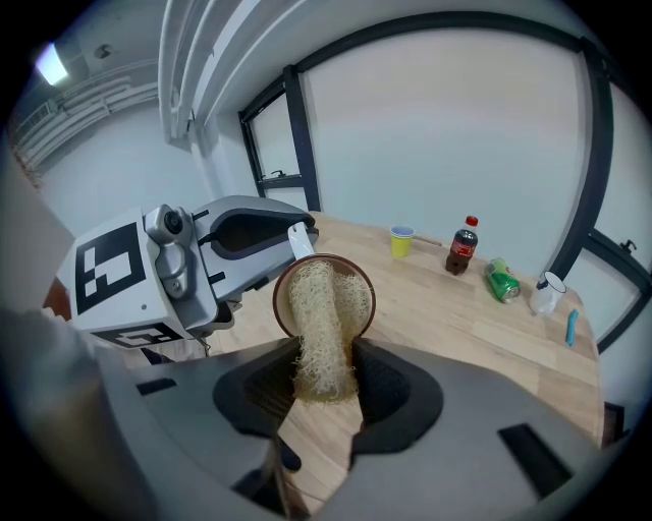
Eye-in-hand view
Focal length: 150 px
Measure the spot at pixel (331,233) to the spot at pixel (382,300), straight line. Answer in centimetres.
39.6 centimetres
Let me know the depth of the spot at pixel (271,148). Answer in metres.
1.278 metres
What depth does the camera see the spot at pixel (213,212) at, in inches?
4.5 inches
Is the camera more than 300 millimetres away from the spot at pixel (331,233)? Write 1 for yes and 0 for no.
1
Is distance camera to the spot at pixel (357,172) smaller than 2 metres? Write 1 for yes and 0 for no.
1
